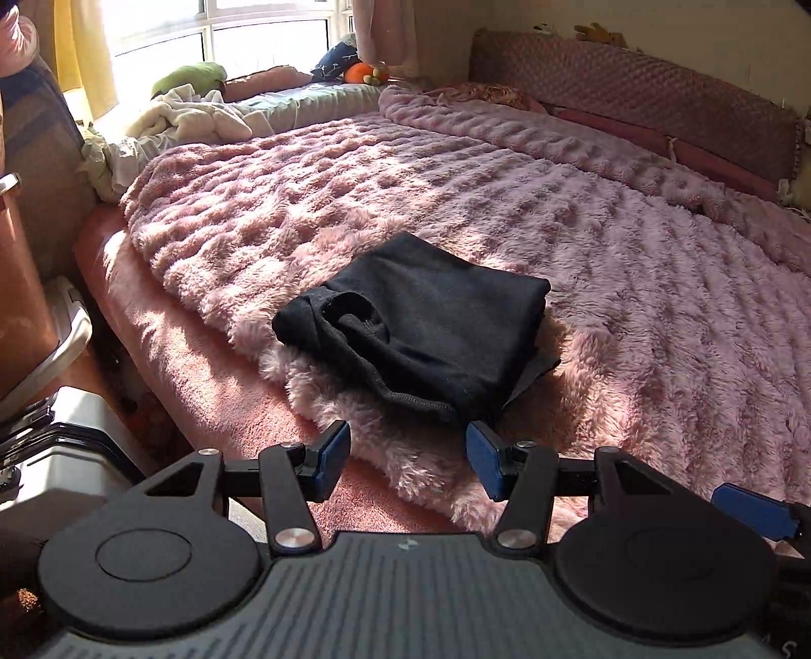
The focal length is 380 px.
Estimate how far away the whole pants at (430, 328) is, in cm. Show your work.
True size ≈ 21.1 cm
Edge pixels: (312, 288), (529, 362)
Apparent size = √((529 - 312)² + (362 - 288)²) = 229 px
Distance from the camera = focal length · true size / apparent size = 380 · 21.1 / 229 = 35.0 cm
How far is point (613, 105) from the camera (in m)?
1.516
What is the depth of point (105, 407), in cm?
42.6
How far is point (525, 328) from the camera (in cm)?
34.0
